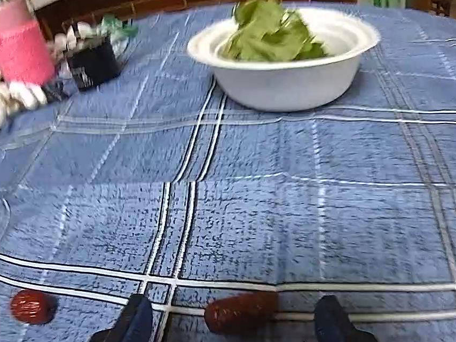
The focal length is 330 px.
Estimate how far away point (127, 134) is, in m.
0.25
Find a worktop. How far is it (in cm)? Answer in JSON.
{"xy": [384, 195], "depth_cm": 17.0}
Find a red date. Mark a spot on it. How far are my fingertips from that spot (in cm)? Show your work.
Where the fingertips would meet: pixel (235, 305), depth ≈ 12.9 cm
Red date: pixel (241, 311), depth ≈ 13.0 cm
Forward = object depth - fingertip depth = 13.0 - 12.9 = 0.1 cm
Right of the fingertips ≈ 0.2 cm
Down from the fingertips ≈ 0.3 cm
Total distance = √(forward² + right² + down²) = √(0.1² + 0.2² + 0.3²) = 0.4 cm
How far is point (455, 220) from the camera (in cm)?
15.1
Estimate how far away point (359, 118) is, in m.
0.22
